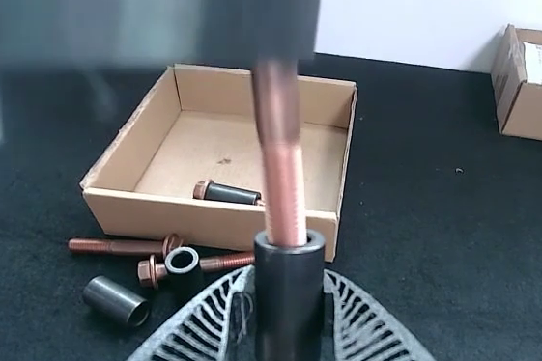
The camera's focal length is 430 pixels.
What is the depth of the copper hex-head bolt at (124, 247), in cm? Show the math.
Physical size: about 7.0 cm
Edge pixels: (70, 250), (181, 245)
Size in the image = sqrt((181 - 70)^2 + (250 - 245)^2) = 111 px
Distance from the camera = focal length * physical size / size in the image = 430 * 7.0 / 111 = 27.1 cm
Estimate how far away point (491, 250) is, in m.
0.290
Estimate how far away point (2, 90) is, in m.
0.403
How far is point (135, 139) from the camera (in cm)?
31.3
